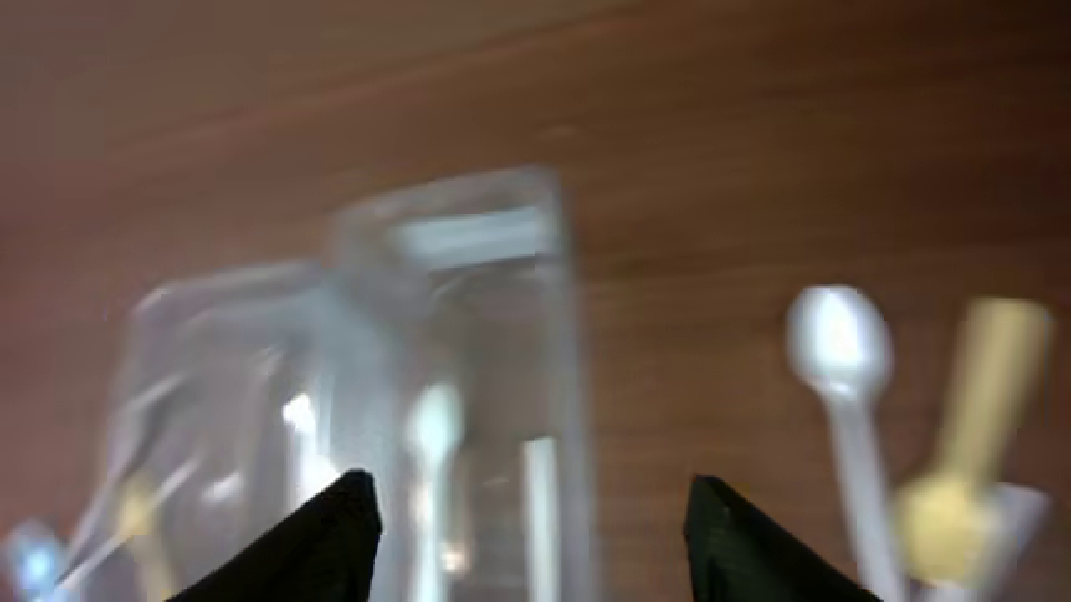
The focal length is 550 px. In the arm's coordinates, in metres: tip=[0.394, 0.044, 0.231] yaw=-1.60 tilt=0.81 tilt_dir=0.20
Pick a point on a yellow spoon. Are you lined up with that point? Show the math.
Yellow spoon: pixel (979, 377)
Where the gripper would land if lowered vertically: (627, 498)
Gap right in the picture ≈ 0.193 m
Gap up in the picture ≈ 0.062 m
Picture right, in the arm's axes = (cos(yaw), sin(yaw)) = (cos(-1.60), sin(-1.60)) = (-0.029, -1.000)
Picture up, in the arm's axes = (-sin(yaw), cos(yaw)) = (1.000, -0.029)
Move = gap right × picture right + gap up × picture up = 0.193 × (-0.029, -1.000) + 0.062 × (1.000, -0.029) = (0.056, -0.195) m
New position = tip + move = (0.394, 0.044) + (0.056, -0.195) = (0.450, -0.151) m
Distance to move = √(0.056² + (-0.195)²) = 0.203 m
Lined up (within 0.02 m)? 0.203 ≥ 0.02, so no
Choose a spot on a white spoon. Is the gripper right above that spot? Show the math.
White spoon: pixel (839, 348)
Where the gripper would land if lowered vertically: (627, 498)
Gap right in the picture ≈ 0.125 m
Gap up in the picture ≈ 0.081 m
Picture right, in the arm's axes = (cos(yaw), sin(yaw)) = (cos(-1.60), sin(-1.60)) = (-0.029, -1.000)
Picture up, in the arm's axes = (-sin(yaw), cos(yaw)) = (1.000, -0.029)
Move = gap right × picture right + gap up × picture up = 0.125 × (-0.029, -1.000) + 0.081 × (1.000, -0.029) = (0.077, -0.127) m
New position = tip + move = (0.394, 0.044) + (0.077, -0.127) = (0.471, -0.083) m
Distance to move = √(0.077² + (-0.127)²) = 0.149 m
Lined up (within 0.02 m)? 0.149 ≥ 0.02, so no
